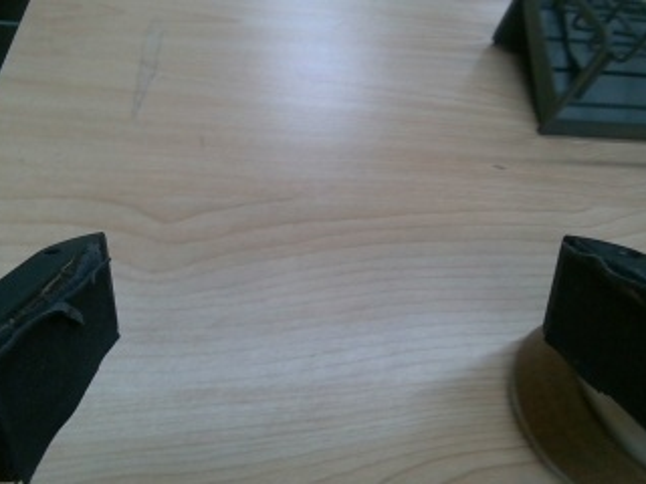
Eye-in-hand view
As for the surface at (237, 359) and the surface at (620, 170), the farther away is the surface at (620, 170).
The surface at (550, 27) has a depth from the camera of 28.1cm.
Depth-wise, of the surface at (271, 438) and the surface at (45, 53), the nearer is the surface at (271, 438).
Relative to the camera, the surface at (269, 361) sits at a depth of 16.5cm.
